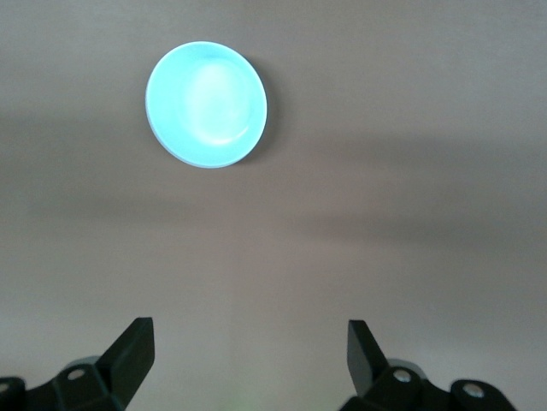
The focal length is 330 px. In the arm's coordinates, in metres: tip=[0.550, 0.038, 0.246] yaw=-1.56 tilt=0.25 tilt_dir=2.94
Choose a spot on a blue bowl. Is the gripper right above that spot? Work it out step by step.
Blue bowl: at (206, 96)
Going straight down, the gripper lands at: (275, 182)
Gap right in the picture: about -0.075 m
Gap up in the picture: about 0.100 m
Picture right, in the arm's axes = (cos(yaw), sin(yaw)) = (cos(-1.56), sin(-1.56)) = (0.011, -1.000)
Picture up, in the arm's axes = (-sin(yaw), cos(yaw)) = (1.000, 0.011)
Move = gap right * picture right + gap up * picture up = -0.075 * (0.011, -1.000) + 0.100 * (1.000, 0.011) = (0.099, 0.076) m
New position = tip + move = (0.550, 0.038) + (0.099, 0.076) = (0.649, 0.114) m
Length of the move = sqrt(0.099^2 + 0.076^2) = 0.125 m
Lined up (within 0.02 m)? 0.125 >= 0.02, so no
